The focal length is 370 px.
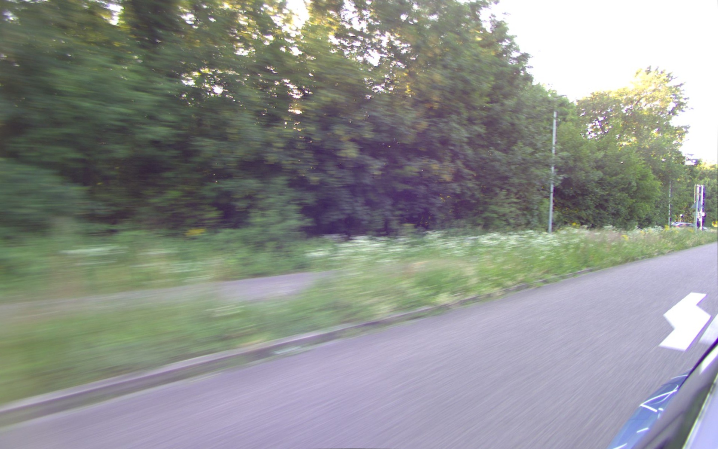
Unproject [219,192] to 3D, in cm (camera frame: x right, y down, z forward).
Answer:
(-437, -88, 1205)

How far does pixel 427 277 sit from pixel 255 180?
6.98 meters

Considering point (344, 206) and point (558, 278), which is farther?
point (344, 206)

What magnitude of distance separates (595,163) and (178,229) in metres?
30.4

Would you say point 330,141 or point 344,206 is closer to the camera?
point 330,141

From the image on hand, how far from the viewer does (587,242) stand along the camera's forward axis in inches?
491

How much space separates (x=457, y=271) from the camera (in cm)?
771

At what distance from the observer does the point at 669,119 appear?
38.9 metres

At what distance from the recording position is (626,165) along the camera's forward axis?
32.1 meters

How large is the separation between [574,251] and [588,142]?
23.8 m

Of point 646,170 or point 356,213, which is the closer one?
point 356,213

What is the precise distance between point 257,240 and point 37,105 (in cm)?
574

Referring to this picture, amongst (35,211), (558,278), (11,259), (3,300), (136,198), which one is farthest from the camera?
(136,198)

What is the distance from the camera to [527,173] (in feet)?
61.9

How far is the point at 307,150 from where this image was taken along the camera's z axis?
1304 centimetres

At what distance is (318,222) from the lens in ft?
49.1

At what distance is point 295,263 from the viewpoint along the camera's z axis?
10148mm

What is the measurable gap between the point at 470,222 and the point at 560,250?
21.4 ft

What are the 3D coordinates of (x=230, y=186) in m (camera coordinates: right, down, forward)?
(-4.01, -1.05, 12.01)

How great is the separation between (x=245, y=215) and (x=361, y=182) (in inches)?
168

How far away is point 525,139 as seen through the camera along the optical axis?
1986cm

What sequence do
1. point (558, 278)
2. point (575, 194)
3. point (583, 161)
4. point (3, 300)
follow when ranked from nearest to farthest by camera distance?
point (3, 300)
point (558, 278)
point (583, 161)
point (575, 194)

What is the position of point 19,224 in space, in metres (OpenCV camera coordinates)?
(-6.66, 0.08, 7.40)
